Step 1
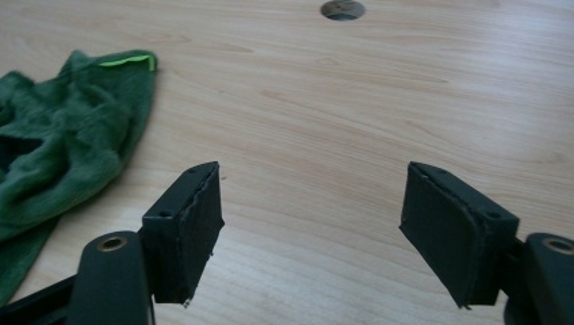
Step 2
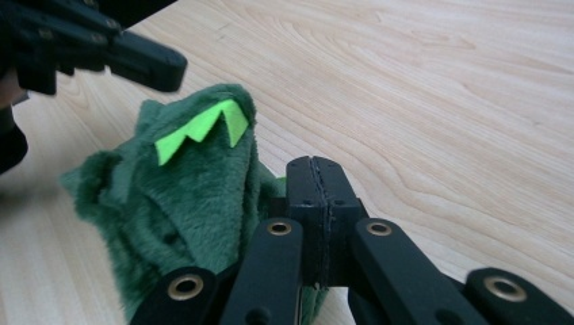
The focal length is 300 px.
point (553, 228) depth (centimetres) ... 15.9
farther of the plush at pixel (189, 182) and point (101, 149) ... point (101, 149)
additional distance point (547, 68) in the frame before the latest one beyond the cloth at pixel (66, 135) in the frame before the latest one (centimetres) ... 4.8
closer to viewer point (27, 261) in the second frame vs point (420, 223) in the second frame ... point (420, 223) in the second frame
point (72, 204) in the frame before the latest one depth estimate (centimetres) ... 18.0
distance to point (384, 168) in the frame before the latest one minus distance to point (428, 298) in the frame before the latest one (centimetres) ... 4.8
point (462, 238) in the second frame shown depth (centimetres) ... 16.5
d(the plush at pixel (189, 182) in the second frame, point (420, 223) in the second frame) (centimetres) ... 13.8
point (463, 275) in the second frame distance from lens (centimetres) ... 15.3
